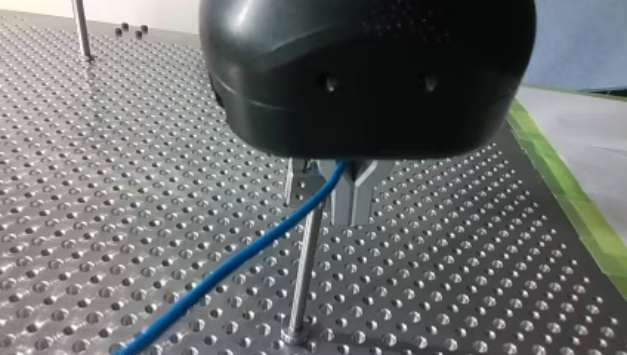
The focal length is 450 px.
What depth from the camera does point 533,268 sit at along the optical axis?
36.2 cm

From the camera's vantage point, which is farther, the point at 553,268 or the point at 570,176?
the point at 570,176

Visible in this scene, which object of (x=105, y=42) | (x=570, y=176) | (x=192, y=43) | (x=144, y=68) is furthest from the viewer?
(x=192, y=43)

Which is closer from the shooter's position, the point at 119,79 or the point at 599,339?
the point at 599,339

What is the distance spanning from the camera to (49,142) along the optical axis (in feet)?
1.371

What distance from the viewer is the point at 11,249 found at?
0.304 metres

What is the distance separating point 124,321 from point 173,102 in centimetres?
30.7

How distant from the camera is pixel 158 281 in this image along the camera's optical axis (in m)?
0.299

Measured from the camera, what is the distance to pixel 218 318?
0.918 feet

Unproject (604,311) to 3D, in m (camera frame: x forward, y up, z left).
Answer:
(0.332, -0.089, -0.211)

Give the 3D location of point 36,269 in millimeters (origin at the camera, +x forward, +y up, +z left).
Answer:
(292, -51, 183)

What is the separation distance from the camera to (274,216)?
0.370 meters

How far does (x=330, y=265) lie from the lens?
0.333m

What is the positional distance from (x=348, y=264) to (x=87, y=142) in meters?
0.272

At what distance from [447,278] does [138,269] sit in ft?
0.727

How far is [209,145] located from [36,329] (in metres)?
0.234

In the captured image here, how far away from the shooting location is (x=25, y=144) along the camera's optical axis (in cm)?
40.6

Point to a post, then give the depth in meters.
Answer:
(305, 272), 0.245 meters
